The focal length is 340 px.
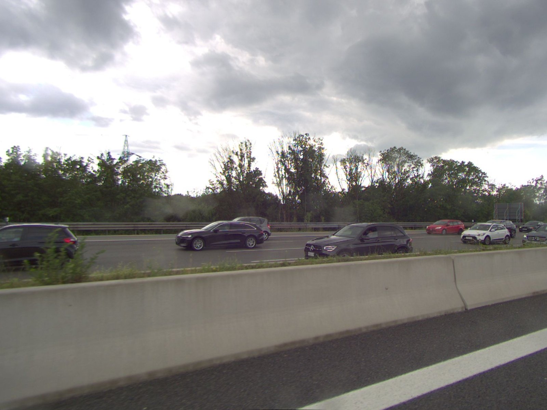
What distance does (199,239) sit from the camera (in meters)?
17.2

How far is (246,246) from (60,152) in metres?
46.1

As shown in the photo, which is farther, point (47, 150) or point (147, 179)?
point (147, 179)

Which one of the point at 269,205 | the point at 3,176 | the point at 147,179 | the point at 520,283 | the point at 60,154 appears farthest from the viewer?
the point at 269,205

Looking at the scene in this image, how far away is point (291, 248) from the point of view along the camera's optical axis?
56.2 ft

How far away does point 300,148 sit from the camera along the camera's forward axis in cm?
7656

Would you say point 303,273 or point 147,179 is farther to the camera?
point 147,179

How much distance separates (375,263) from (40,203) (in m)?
56.5

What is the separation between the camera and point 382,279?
14.8 ft

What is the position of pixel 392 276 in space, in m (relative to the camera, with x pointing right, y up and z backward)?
(1.66, -0.96, -4.61)

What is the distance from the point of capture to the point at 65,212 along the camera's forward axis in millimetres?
52005

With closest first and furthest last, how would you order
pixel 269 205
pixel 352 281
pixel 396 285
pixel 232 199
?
pixel 352 281, pixel 396 285, pixel 232 199, pixel 269 205

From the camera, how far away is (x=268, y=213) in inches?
2781

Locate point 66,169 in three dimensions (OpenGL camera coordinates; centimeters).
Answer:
(-3047, 494, -5089)

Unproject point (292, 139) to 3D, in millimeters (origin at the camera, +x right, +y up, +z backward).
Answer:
(4634, 14771, -79606)

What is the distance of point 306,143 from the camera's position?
220ft

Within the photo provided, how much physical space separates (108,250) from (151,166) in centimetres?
5152

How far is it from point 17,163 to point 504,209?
76012 millimetres

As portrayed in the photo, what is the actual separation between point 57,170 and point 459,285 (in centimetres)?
5733

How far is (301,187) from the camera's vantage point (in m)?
76.1

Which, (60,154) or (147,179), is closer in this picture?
(60,154)

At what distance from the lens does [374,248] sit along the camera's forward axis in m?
8.30

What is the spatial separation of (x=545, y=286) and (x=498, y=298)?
1.58 m
